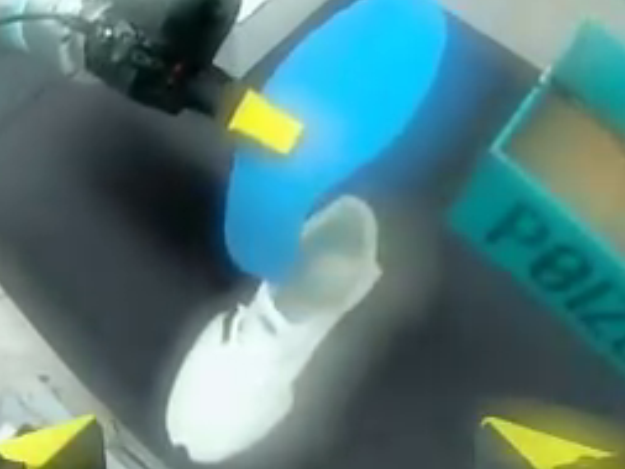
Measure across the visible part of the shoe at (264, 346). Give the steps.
Real size ≈ 28.4 cm
Edge pixels: (191, 460), (358, 200)
Size in the image = √((358 - 191)² + (460 - 200)²) = 309 px
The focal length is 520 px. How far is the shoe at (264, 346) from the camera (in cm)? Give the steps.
Depth = focal length · real size / size in the image = 520 · 28.4 / 309 = 47.8 cm
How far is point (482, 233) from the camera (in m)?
0.554
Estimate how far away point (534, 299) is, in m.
0.561
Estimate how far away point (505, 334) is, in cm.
54.7
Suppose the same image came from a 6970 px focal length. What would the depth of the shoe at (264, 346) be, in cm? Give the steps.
Depth = focal length · real size / size in the image = 6970 · 28.4 / 309 = 640.6 cm
